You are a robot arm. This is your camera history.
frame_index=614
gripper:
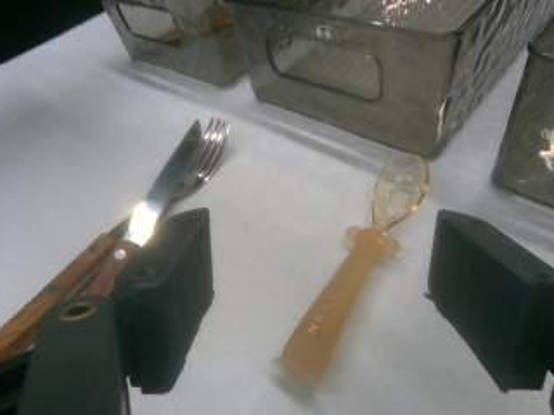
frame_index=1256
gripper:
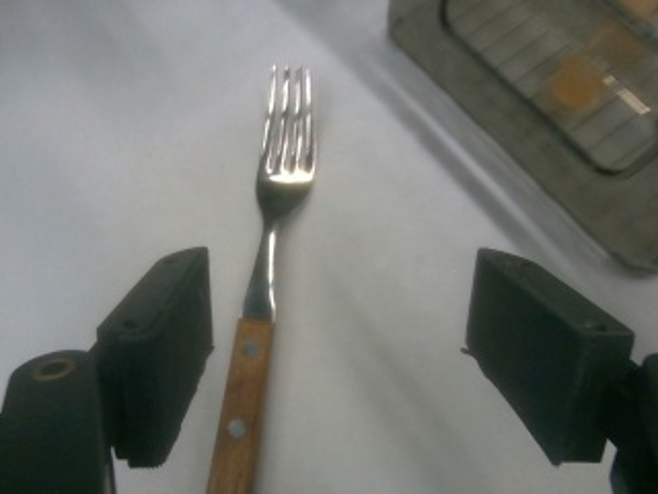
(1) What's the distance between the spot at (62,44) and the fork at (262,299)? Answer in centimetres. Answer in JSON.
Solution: {"result_cm": 17.2}
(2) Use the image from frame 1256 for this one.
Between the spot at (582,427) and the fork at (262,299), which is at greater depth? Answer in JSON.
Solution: {"result": "fork at (262,299)"}
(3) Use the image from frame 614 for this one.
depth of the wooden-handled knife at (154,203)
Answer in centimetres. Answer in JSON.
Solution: {"result_cm": 22.8}
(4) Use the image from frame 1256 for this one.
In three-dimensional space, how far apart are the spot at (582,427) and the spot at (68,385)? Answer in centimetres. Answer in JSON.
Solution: {"result_cm": 7.8}
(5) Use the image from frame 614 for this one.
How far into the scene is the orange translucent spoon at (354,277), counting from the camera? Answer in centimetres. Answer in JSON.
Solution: {"result_cm": 17.0}
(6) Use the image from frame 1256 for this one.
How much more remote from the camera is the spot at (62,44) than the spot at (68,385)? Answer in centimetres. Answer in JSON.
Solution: {"result_cm": 15.7}
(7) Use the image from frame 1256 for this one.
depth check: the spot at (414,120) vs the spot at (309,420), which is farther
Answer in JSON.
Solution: {"result": "spot at (414,120)"}
